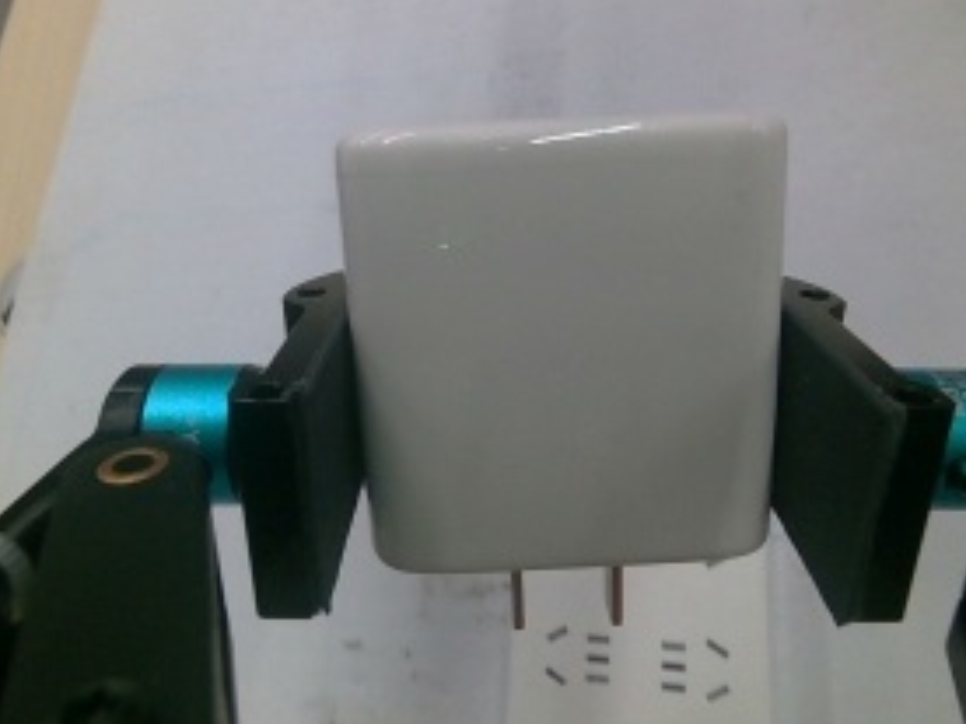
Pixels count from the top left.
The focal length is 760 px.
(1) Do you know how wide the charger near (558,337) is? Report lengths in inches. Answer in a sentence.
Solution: The width of the charger near (558,337) is 1.9 in.
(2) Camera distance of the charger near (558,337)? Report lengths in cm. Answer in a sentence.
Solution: In this image, the depth of the charger near (558,337) is roughly 8.5 cm.
